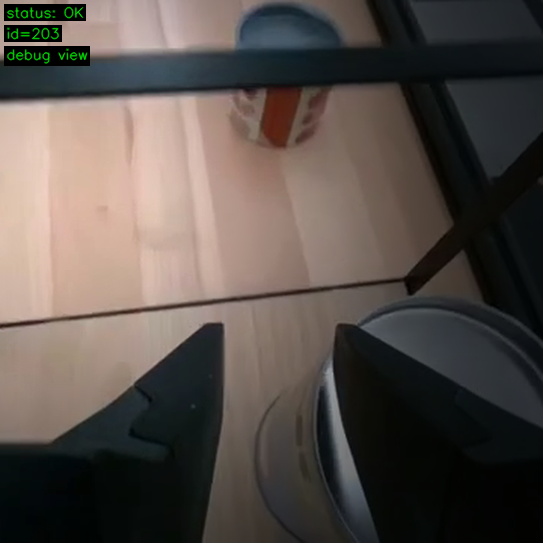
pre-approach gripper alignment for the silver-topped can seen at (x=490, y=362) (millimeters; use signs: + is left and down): (-54, 9)
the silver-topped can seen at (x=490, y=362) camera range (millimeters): 123
